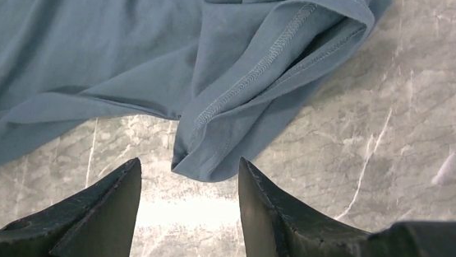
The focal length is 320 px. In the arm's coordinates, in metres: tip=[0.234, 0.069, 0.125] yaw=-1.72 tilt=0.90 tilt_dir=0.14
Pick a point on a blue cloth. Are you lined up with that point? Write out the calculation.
Blue cloth: at (212, 30)
Where the gripper would land if lowered straight down: (243, 147)
Gap right in the image: about -0.018 m
Gap up in the image: about 0.087 m
Image right, in the arm's axes = (cos(yaw), sin(yaw)) = (cos(-1.72), sin(-1.72)) = (-0.149, -0.989)
Image up, in the arm's axes = (-sin(yaw), cos(yaw)) = (0.989, -0.149)
Move = gap right * image right + gap up * image up = -0.018 * (-0.149, -0.989) + 0.087 * (0.989, -0.149) = (0.089, 0.005) m
Goal = tip + move = (0.234, 0.069) + (0.089, 0.005) = (0.323, 0.074) m
Length of the move = sqrt(0.089^2 + 0.005^2) = 0.089 m
Lined up (within 0.02 m)? 0.089 >= 0.02, so no
